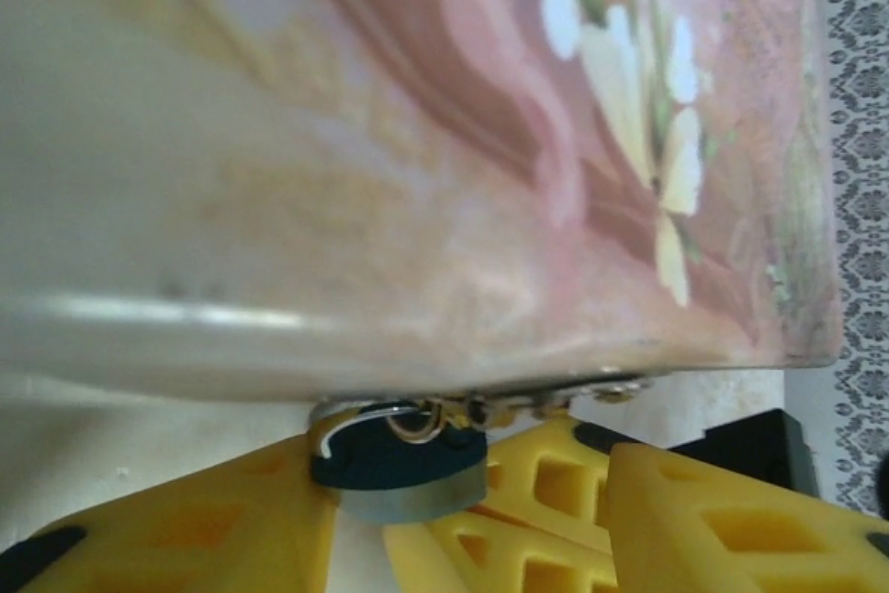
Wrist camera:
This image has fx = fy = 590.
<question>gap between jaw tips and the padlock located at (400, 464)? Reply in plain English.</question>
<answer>Straight-line range from the fingertips to the padlock located at (400, 464): 1.8 centimetres.</answer>
